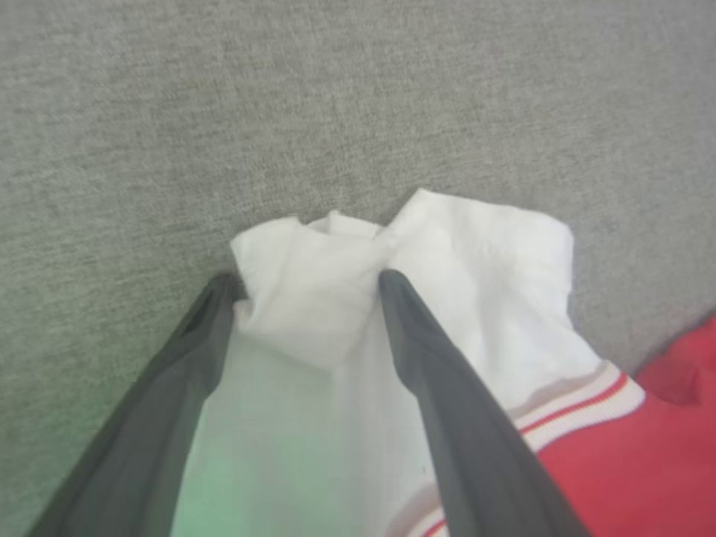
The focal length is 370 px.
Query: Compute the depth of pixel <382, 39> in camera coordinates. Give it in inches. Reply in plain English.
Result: 4.2 inches, roughly.
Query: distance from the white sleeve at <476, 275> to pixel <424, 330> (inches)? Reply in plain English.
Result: I'd say 1.7 inches.
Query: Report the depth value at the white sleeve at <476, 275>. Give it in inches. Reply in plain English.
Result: That's 4.7 inches.
